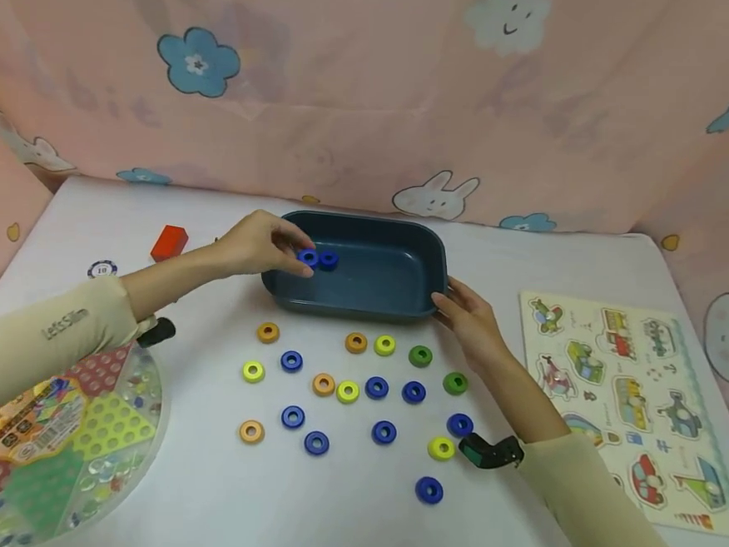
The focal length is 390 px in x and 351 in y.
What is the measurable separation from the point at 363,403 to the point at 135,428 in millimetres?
270

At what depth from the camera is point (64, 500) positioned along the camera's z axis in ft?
1.246

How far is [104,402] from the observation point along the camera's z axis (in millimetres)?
430

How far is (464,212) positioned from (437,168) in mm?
128

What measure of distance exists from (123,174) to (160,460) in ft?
1.543

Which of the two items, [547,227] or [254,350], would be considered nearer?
[254,350]

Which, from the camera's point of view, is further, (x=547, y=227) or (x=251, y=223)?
(x=547, y=227)

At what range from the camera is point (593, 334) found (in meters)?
0.604

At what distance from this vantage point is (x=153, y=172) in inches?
23.19

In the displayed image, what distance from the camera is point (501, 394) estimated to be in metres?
0.430

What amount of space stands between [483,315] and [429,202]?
0.226 m

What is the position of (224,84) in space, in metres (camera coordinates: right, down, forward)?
(-0.159, -0.239, 0.429)

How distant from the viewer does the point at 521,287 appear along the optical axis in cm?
63.2

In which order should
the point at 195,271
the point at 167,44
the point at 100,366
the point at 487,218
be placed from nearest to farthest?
the point at 195,271 < the point at 167,44 < the point at 100,366 < the point at 487,218

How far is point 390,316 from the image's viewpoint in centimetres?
56.7

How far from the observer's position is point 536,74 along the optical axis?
1.510 ft

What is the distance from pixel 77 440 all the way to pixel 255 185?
0.442 meters

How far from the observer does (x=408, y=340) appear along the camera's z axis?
21.79 inches

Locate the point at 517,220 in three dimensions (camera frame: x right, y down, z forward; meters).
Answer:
(0.244, -0.096, 0.669)

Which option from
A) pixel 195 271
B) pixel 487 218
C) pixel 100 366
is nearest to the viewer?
pixel 195 271

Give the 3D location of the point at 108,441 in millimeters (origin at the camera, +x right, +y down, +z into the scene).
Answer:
(-288, 211, 414)

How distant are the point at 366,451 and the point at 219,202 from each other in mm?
475

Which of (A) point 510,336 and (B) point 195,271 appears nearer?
(B) point 195,271
